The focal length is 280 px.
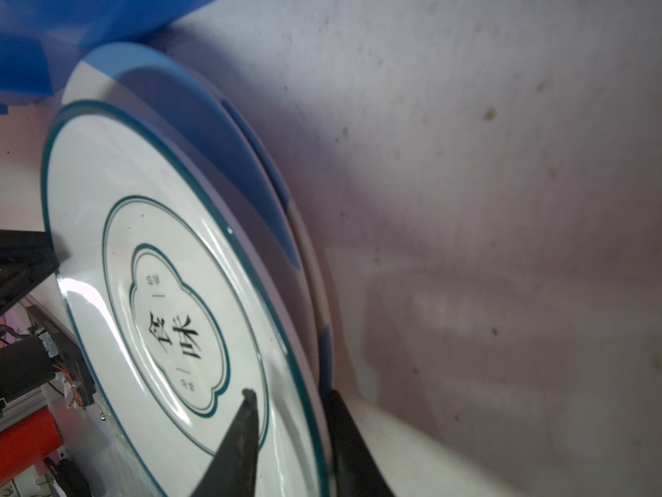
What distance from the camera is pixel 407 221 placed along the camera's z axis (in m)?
0.078

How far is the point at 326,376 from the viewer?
0.088 meters

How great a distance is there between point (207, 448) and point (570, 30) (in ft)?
0.636

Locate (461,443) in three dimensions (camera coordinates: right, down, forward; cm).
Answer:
(3.9, 5.5, 9.1)

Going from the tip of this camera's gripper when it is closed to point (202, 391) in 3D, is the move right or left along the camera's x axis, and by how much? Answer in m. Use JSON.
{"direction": "left", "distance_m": 0.051}

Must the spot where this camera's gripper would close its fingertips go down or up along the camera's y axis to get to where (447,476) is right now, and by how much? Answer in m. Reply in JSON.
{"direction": "down", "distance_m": 0.019}

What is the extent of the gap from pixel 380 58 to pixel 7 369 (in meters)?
0.484

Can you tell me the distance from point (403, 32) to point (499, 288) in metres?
0.060

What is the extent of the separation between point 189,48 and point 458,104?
3.44 inches

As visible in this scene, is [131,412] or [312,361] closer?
[312,361]

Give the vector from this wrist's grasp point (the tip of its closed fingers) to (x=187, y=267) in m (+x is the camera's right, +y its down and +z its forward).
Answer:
(-0.046, -0.043, 0.017)

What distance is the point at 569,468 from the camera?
0.257ft

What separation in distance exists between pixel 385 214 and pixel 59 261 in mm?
200

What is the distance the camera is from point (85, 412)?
0.355 m

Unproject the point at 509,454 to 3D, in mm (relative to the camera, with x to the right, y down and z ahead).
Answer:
(48, 53, 84)

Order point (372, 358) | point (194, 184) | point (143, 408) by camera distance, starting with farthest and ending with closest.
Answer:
1. point (143, 408)
2. point (372, 358)
3. point (194, 184)

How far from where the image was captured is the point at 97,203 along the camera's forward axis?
0.399 feet

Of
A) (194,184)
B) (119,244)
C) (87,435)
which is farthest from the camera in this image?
(87,435)

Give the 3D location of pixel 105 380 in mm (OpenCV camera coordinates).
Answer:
(-158, 87, 174)

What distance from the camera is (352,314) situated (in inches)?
3.77

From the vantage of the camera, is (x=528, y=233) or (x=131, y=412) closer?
(x=528, y=233)

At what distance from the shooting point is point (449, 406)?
0.089m

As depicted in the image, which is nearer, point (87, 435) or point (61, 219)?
point (61, 219)

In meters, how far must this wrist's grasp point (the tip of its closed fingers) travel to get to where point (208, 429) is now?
0.078

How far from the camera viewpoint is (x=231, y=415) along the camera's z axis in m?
0.123

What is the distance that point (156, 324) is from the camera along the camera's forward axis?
0.140 metres

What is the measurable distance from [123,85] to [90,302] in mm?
137
